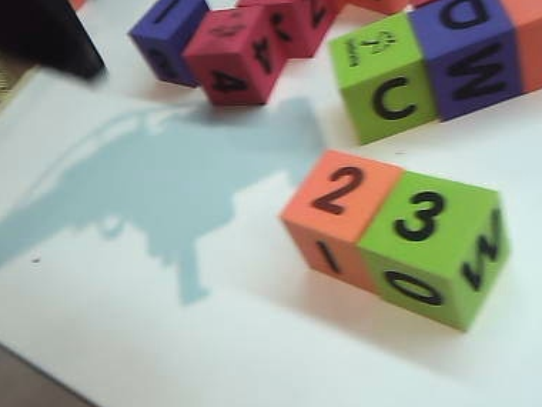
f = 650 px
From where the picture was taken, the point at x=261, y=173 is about 0.445 m away.
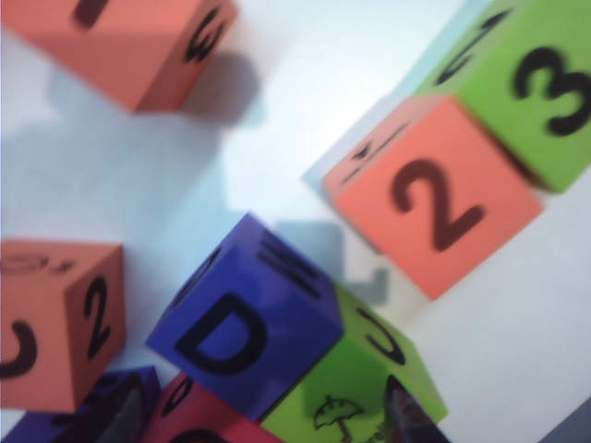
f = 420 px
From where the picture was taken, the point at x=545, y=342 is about 0.208 m away.
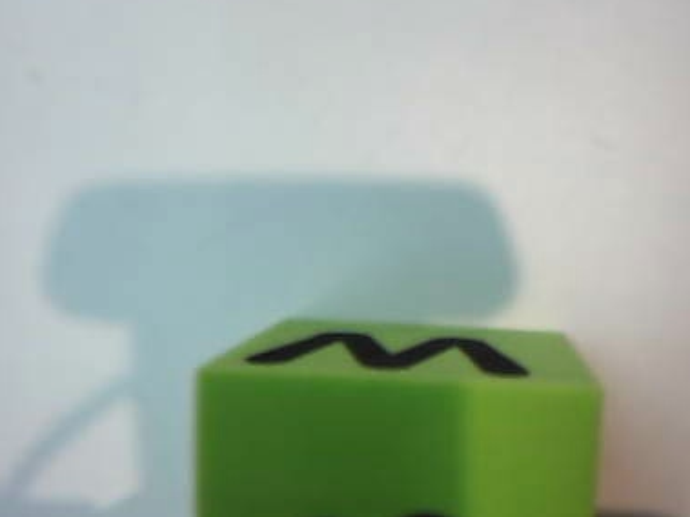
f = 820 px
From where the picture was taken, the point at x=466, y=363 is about 0.114 m away.
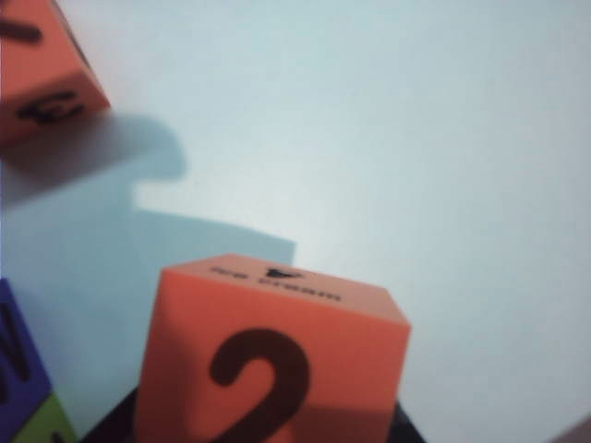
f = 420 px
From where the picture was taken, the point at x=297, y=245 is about 0.197 m away.
